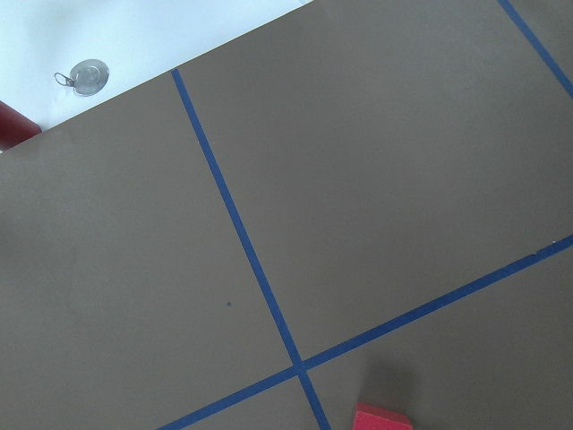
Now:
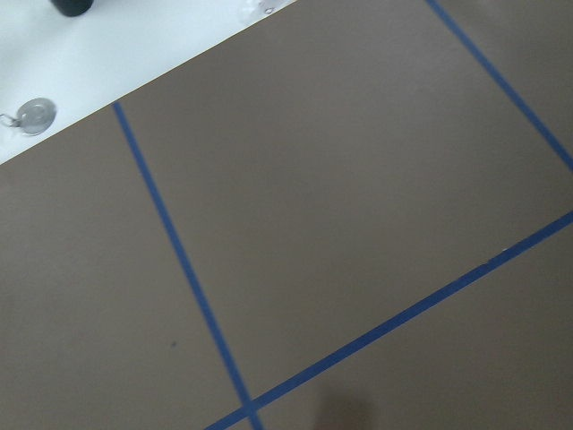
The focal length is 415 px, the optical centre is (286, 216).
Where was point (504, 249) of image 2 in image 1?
[552, 239]
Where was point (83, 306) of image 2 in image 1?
[142, 264]
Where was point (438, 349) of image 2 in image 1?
[482, 328]
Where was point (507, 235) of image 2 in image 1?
[556, 225]
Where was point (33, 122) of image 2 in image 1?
[86, 82]
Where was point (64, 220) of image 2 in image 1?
[125, 181]
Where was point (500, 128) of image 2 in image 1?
[556, 122]
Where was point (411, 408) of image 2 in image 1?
[453, 381]
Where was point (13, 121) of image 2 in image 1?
[67, 80]
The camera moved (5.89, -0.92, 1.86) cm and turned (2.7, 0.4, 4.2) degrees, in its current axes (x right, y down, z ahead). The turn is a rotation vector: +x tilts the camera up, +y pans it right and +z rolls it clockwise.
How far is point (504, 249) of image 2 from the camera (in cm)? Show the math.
Same point in image 1: (552, 239)
Lens distortion: small
With the camera's turn undone = (552, 239) rotated by (-2.7, -0.4, -4.2) degrees = (550, 239)
Disparity in x = 550 - 504 = 46 px
Pixels from centre = 550 - 286 = 264 px
Depth = (focal length · move right - pixels from centre · move ahead) / disparity = (415 · 5.89 - 264 · 1.86) / 46 = (2444.35 - 491.04) / 46 = 1953.31 / 46 = 42.5 cm
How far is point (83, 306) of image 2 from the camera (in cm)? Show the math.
Same point in image 1: (142, 264)
Lens distortion: small
With the camera's turn undone = (142, 264) rotated by (-2.7, -0.4, -4.2) degrees = (142, 295)
Disparity in x = 142 - 83 = 59 px
Pixels from centre = 142 - 286 = -144 px
Depth = (focal length · move right - pixels from centre · move ahead) / disparity = (415 · 5.89 - (-144) · 1.86) / 59 = (2444.35 - (-267.84)) / 59 = 2712.19 / 59 = 46.0 cm
